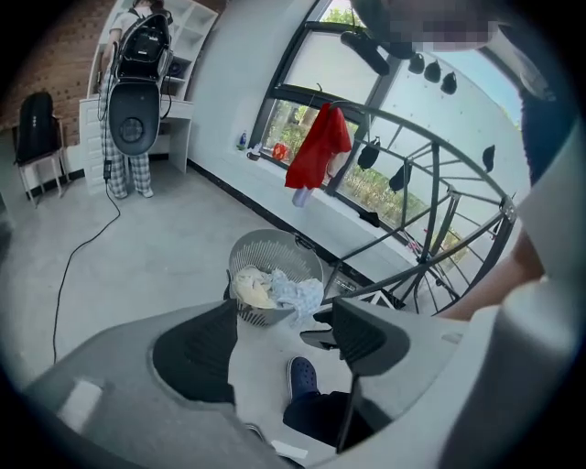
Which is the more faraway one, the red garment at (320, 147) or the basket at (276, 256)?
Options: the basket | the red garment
the basket
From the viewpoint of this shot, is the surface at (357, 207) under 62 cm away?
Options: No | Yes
No
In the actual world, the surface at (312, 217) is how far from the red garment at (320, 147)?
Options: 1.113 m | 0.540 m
0.540 m
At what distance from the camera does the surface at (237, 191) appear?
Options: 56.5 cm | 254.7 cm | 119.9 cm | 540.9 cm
119.9 cm
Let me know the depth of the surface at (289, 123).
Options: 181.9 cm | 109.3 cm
109.3 cm
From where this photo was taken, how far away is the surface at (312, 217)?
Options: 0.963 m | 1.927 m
0.963 m
